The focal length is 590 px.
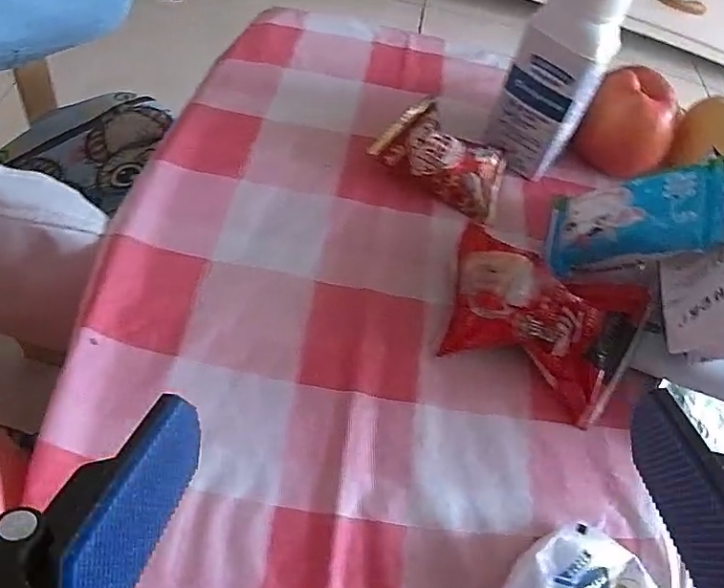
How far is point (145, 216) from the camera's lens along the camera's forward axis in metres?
0.29

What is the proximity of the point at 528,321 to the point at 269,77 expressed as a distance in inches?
9.37

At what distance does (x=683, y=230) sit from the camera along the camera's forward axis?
25.4 centimetres

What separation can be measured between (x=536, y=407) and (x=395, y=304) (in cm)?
8.5

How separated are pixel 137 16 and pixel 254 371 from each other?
1181 millimetres

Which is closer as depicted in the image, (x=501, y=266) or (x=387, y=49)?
(x=501, y=266)

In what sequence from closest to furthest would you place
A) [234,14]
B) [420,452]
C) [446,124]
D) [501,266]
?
[420,452]
[501,266]
[446,124]
[234,14]

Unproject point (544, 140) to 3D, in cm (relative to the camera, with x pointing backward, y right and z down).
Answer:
(-32.7, 10.7, -9.0)

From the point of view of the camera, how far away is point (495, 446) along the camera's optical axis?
25.4 centimetres

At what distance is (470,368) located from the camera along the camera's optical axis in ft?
0.90

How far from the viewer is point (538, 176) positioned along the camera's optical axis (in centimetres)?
35.1

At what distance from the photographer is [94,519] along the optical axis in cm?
7.6

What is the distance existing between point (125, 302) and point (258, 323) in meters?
0.07

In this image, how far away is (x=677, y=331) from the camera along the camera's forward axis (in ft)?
0.81

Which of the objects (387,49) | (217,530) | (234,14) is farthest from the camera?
(234,14)

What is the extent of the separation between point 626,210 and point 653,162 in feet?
0.31

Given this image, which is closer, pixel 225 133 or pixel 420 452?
pixel 420 452

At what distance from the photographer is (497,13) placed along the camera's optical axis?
1.30m

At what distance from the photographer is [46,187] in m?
0.28

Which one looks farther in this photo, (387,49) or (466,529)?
(387,49)

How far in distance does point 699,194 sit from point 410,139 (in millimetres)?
162

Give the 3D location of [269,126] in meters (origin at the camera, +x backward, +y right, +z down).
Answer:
(-0.347, -0.058, -0.101)

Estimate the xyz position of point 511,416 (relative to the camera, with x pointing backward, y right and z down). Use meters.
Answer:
(-0.263, 0.068, 0.058)
